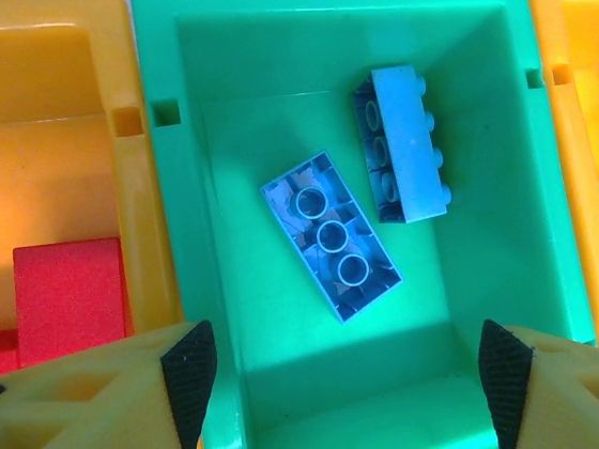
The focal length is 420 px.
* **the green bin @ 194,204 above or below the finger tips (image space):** above
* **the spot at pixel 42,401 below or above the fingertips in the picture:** below
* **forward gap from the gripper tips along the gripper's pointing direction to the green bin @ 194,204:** 2.4 centimetres
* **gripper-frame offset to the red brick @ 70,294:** 9.3 centimetres left; 2.0 centimetres down; 3.8 centimetres forward
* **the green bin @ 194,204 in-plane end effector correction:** 3.9 centimetres left; 2.2 centimetres up
